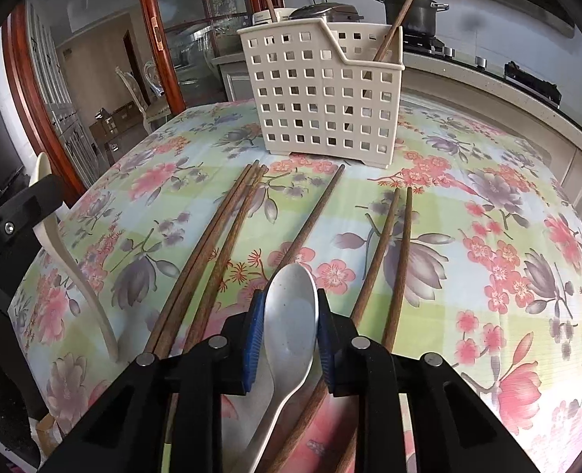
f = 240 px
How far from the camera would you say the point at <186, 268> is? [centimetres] Somewhere near 16.5 centimetres.
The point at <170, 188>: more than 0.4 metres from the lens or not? no
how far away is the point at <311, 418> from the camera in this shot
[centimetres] That's 9.3 centimetres.
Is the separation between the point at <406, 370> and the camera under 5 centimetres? no
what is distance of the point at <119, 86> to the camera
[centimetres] Roughly 356.4 centimetres from the viewpoint.
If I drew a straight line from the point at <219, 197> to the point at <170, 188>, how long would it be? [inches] Straight line: 3.0 inches.
